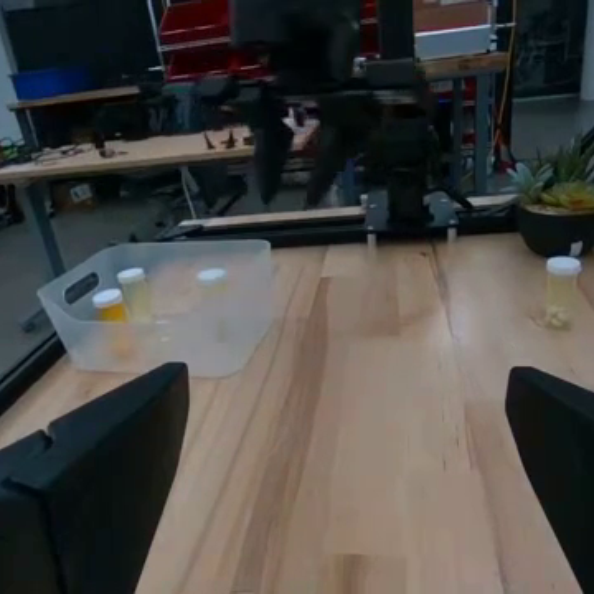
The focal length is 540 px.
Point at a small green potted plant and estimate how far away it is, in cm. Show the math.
Location: (573, 215)
Endpoints: (547, 156), (590, 249)
Size in pixels = √((590 - 547)² + (249 - 156)²) = 102 px
True size ≈ 12.1 cm
Distance = focal length × true size / size in pixels = 540 × 12.1 / 102 = 64.1 cm
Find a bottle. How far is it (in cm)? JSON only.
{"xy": [561, 266], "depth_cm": 45.6}
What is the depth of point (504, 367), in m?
0.435
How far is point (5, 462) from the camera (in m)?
0.064
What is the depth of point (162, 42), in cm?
376.7
